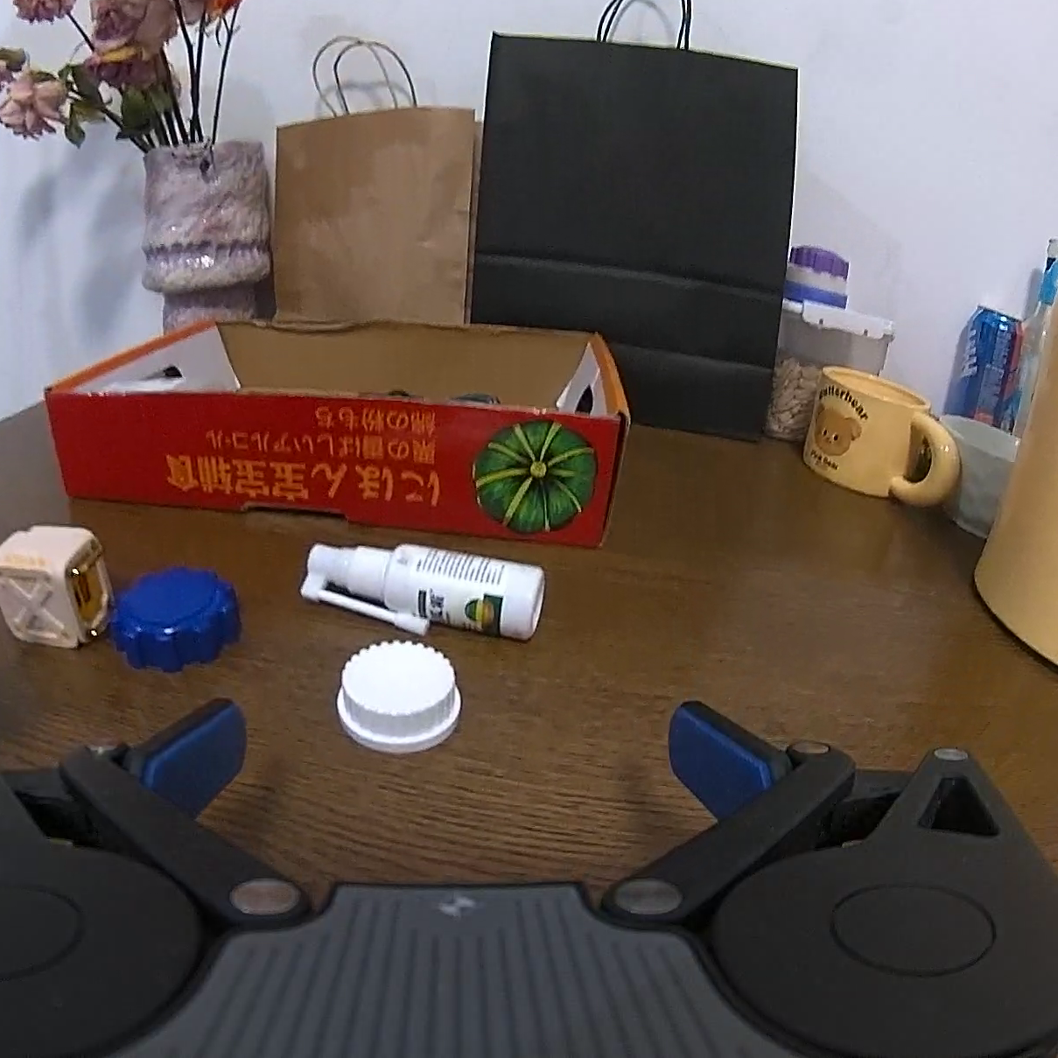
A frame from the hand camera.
Tell me which way the red box @ 212,416 should move sideways to be centred in the frame.
Answer:
right
The red box @ 212,416 is the destination. Which way should the black paper bag @ 634,202 be pushed: left or right?
Answer:
left
Does the white cap @ 396,704 measure wider than 1.7 centimetres?
Answer:
Yes
In terms of the image's left and right, which way does the white cap @ 396,704 go to reach the red box @ 212,416?
Answer:
left
Compared with the spray bottle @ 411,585, is the black paper bag @ 634,202 farther from the camera or closer to it?
Answer:
farther
Which way must the spray bottle move to reach the black paper bag @ 634,202, left or right?
Answer:
right
If someone slid the white cap @ 396,704 over to the red box @ 212,416, would it travel up or down in the frame?
Answer:
up
